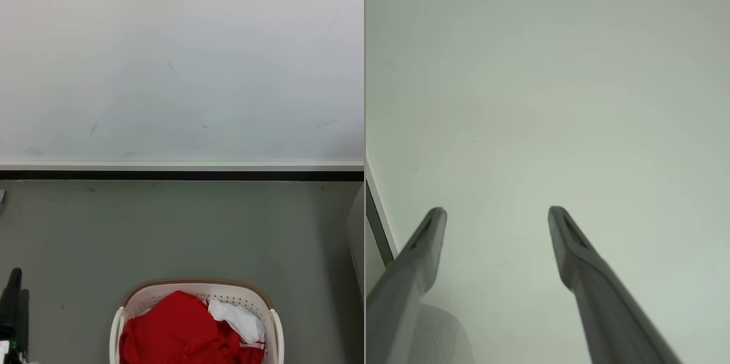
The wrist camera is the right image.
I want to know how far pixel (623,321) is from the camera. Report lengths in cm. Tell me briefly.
The camera sees pixel (623,321) at a depth of 6.4 cm.
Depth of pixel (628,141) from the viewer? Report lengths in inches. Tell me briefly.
Measured from the camera, pixel (628,141) is 27.8 in away.
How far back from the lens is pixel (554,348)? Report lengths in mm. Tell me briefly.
Along the camera's viewing axis, pixel (554,348) is 1042 mm out.
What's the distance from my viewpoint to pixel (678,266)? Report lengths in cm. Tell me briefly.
In this image, the depth of pixel (678,266) is roughly 90.1 cm.
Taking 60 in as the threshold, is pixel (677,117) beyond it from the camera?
No
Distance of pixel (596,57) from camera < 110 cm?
Yes
